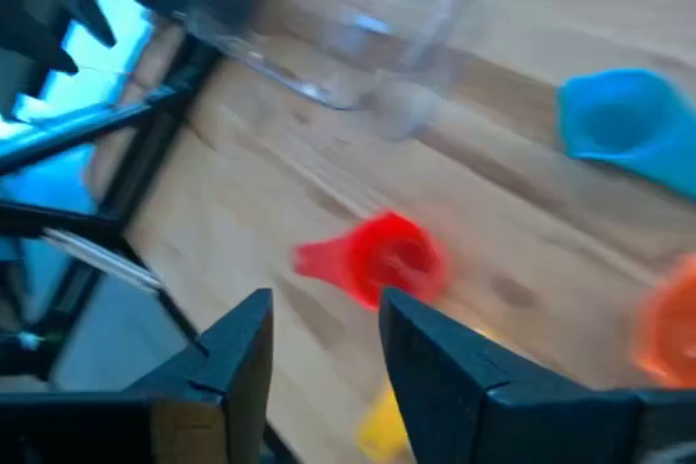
Does moving the cyan cup at (625, 114) leftward, as the camera sees it, eat into the gap between it and the red cup at (388, 255)? Format: JSON -> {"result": "yes"}
If the red cup at (388, 255) were moved to the opposite side of the gripper, would it then be to the right of the gripper from the camera's view? Format: JSON -> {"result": "no"}
